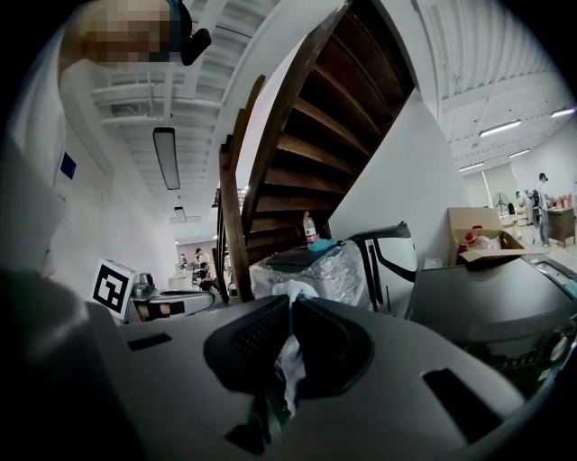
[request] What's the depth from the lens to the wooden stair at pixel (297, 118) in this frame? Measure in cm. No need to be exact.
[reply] 74 centimeters.
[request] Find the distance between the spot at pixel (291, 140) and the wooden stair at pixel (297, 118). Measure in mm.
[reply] 168 millimeters.
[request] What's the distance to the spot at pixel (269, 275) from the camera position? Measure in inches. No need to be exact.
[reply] 27 inches.
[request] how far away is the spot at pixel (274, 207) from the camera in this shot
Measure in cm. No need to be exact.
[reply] 124 centimeters.
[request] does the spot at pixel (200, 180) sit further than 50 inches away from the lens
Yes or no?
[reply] Yes.
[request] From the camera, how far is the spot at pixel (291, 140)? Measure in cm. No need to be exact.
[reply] 89 centimeters.
